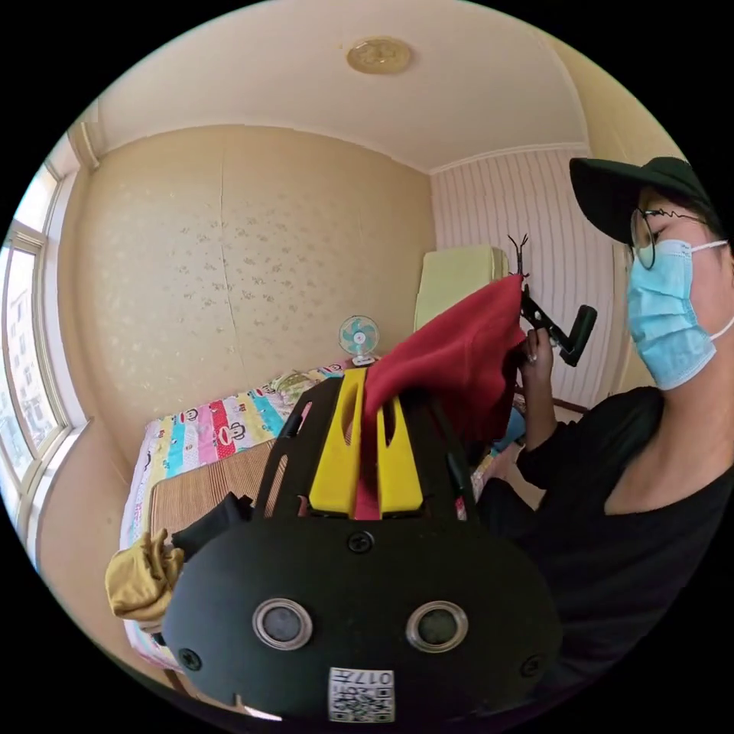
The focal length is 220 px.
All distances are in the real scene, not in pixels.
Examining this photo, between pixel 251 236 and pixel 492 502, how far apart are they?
2309 millimetres

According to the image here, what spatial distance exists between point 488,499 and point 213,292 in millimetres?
2183

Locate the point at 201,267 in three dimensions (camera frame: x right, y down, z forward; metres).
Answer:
(-1.316, -0.830, 1.269)

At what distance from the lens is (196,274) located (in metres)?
1.261

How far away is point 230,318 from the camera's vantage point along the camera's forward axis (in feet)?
5.027

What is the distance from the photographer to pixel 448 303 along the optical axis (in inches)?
91.46

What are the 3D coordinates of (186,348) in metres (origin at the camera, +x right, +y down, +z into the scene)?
(-1.476, -0.208, 1.367)

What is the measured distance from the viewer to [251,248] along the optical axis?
1.450 meters

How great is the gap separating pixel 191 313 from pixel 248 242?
29.00 inches

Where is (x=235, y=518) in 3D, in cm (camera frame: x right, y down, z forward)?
(-46.5, 50.0, 57.0)

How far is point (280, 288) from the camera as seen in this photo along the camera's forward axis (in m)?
1.705

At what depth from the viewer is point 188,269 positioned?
3.963ft

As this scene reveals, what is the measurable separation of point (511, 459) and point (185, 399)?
2.411 meters

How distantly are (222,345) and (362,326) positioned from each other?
1238mm

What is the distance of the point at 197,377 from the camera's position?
4.832ft

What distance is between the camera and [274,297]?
67.00 inches

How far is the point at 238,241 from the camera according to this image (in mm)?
1368
